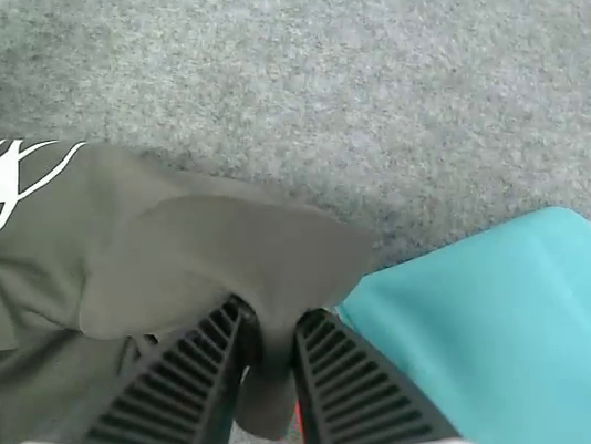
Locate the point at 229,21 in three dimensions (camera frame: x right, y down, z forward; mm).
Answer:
(-43, -130, 327)

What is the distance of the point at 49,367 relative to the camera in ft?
0.724

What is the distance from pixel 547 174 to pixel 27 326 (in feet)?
1.043

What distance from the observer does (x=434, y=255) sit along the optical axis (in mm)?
258

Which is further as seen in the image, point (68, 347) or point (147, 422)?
point (68, 347)

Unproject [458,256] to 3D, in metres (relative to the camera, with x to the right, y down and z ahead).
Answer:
(0.084, 0.018, 0.255)

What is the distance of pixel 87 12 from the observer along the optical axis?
312 mm

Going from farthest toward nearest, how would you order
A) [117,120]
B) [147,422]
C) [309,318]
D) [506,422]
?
[117,120] → [506,422] → [309,318] → [147,422]

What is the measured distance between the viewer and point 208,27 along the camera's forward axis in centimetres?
32.3

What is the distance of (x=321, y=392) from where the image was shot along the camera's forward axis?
9.6cm

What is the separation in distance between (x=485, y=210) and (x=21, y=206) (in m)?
0.261

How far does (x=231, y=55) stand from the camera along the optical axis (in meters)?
0.320

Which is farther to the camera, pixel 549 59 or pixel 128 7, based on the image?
pixel 549 59

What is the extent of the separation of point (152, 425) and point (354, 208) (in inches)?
9.11

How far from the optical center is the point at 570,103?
1.160 ft

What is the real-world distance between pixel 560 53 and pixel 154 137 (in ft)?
0.975

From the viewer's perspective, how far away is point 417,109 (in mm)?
331

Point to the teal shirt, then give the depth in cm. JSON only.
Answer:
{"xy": [522, 341], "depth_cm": 23.2}
